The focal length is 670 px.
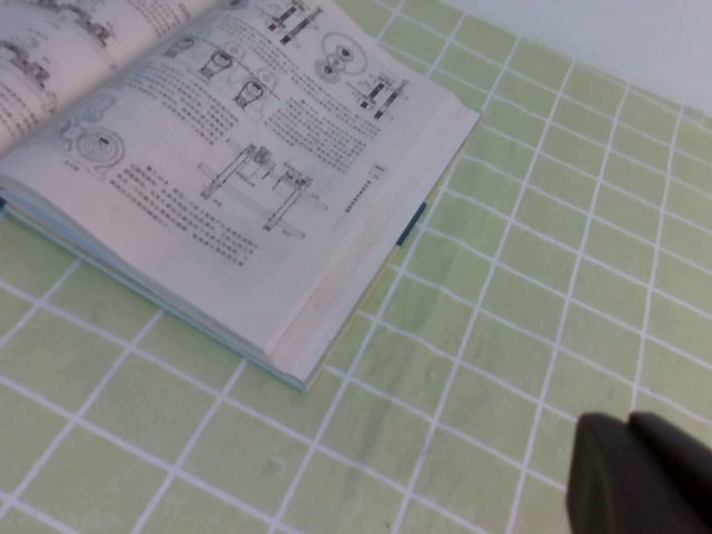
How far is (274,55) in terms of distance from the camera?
16.93 inches

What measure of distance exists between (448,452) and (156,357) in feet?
0.483

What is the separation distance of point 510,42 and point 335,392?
363 mm

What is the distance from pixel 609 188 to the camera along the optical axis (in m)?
0.479

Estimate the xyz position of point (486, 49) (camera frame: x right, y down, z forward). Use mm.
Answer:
(107, -186, 543)

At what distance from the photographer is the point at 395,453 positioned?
321mm

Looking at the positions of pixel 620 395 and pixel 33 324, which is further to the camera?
pixel 620 395

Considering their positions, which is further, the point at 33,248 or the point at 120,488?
the point at 33,248

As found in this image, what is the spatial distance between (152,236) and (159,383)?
0.073 meters

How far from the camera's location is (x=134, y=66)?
400mm

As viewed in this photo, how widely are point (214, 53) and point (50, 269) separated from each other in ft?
0.542

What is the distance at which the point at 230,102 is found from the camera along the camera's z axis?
0.396 meters

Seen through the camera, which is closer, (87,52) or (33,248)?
(33,248)

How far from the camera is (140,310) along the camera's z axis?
330mm

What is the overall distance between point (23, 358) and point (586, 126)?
41.6 cm

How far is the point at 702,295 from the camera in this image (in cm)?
43.8

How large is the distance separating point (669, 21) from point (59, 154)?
44.4 centimetres

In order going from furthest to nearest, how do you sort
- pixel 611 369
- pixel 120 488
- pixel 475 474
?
pixel 611 369 → pixel 475 474 → pixel 120 488

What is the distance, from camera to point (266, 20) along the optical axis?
44.2 cm

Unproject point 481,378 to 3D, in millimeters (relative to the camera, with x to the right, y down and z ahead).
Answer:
(68, 52, 358)

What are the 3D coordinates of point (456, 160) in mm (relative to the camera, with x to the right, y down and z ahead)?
(70, -82, 456)

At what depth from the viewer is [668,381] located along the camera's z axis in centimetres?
38.9

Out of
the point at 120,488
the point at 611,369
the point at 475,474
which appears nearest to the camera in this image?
the point at 120,488
